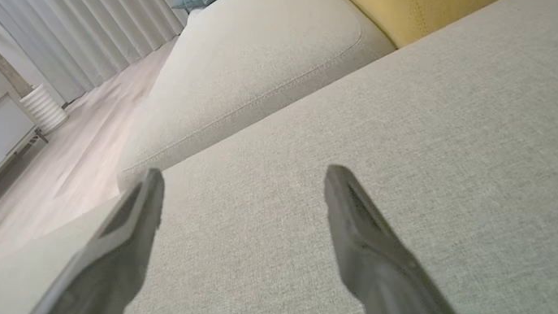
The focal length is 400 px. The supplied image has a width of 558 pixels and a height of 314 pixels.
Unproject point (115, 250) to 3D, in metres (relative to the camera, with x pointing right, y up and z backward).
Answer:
(-0.033, -0.019, -0.078)

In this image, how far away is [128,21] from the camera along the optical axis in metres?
3.70

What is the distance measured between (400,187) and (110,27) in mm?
4053

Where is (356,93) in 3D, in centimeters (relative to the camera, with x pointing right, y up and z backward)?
(7.9, 6.6, -42.0)

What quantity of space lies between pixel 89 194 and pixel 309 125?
156.5 centimetres

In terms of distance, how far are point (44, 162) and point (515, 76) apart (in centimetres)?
292.4

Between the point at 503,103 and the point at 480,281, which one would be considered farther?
the point at 503,103

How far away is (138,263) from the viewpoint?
0.08 meters

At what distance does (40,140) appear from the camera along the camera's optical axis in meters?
3.25

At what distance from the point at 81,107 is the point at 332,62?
3.41 m

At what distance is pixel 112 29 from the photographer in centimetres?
373.5

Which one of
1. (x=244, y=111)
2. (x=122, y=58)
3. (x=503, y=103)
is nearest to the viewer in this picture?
(x=503, y=103)

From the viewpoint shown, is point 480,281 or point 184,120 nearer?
point 480,281

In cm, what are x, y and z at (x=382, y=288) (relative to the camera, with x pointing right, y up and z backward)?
(1.9, -2.5, -7.9)

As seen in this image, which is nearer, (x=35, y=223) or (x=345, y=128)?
(x=345, y=128)

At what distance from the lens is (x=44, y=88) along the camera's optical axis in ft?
10.82

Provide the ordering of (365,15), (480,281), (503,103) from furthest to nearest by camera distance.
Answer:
(365,15)
(503,103)
(480,281)

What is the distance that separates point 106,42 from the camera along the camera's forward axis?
12.465ft

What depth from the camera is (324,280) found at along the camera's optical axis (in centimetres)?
25.3

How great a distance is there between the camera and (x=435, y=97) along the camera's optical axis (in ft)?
1.11

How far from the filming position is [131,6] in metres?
3.63

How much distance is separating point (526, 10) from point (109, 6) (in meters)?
3.94

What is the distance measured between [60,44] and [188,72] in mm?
3618
